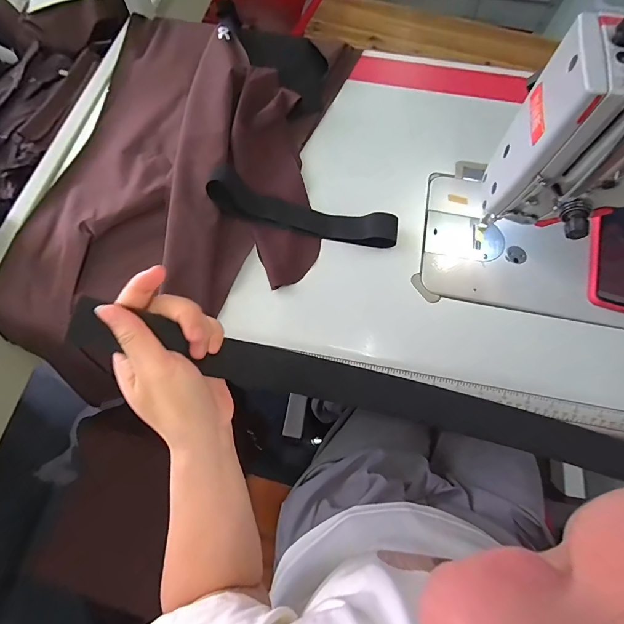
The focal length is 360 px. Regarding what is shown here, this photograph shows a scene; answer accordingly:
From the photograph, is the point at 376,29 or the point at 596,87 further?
the point at 376,29

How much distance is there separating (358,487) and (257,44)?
67.4 centimetres

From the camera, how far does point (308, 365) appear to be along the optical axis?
301mm

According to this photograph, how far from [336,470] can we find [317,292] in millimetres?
260

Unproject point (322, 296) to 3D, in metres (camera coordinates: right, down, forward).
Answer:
(0.012, -0.018, 0.414)

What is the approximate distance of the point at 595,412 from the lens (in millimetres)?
384

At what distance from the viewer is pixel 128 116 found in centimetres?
50.4

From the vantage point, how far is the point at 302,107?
0.493 m

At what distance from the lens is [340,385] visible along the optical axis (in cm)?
29.9

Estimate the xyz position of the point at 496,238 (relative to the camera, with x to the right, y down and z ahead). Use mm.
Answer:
(233, -93, 449)

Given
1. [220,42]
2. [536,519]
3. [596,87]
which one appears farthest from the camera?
[220,42]

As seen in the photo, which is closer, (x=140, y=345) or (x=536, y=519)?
(x=140, y=345)

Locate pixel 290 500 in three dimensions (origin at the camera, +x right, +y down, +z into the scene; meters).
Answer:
(-0.031, 0.263, 0.497)

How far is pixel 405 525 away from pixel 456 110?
0.542 metres

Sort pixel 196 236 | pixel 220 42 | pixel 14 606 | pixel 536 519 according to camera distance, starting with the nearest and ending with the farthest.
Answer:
1. pixel 196 236
2. pixel 536 519
3. pixel 220 42
4. pixel 14 606

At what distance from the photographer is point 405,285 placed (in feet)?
1.384

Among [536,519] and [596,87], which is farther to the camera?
[536,519]

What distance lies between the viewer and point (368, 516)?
0.422 metres

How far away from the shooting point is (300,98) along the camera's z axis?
1.590 feet

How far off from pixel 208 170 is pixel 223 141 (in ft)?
0.158

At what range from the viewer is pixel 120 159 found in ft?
1.547

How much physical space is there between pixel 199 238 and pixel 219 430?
0.236 metres

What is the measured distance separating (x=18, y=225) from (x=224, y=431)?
38.2 cm
